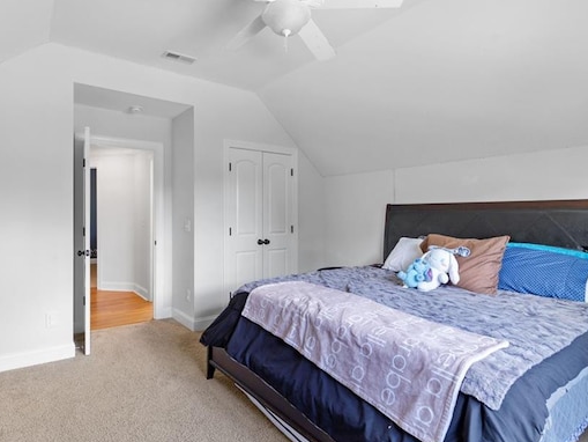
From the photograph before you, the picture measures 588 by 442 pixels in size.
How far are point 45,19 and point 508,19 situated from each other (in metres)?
3.15

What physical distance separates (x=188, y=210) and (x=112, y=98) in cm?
134

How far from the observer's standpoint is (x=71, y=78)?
313cm

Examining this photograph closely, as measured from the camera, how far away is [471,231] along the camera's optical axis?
11.3 ft

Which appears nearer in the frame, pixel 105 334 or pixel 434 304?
pixel 434 304

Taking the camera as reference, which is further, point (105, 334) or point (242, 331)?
point (105, 334)

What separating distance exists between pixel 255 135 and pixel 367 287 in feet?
8.15

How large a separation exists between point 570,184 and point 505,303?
129 cm

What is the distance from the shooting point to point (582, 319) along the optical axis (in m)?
1.99

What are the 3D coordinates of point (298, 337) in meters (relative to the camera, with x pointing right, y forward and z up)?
(0.02, 2.04, -0.64)

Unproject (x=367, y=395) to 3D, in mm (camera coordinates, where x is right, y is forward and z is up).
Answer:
(318, 1599, -752)

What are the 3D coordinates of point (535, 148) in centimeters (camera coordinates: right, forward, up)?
(199, 308, 60)

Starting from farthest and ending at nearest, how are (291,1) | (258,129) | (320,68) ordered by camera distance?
(258,129) > (320,68) > (291,1)

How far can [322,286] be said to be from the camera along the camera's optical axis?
265 cm

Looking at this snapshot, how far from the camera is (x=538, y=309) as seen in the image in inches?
86.0

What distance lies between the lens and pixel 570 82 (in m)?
2.50

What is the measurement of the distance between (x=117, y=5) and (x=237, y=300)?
2223mm

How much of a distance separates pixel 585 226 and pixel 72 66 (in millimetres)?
4335

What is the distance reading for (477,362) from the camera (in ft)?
4.61

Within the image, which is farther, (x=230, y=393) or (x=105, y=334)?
(x=105, y=334)

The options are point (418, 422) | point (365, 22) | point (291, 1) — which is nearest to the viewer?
point (418, 422)

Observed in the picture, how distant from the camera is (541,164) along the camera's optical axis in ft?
10.1

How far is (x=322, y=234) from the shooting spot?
5126 millimetres
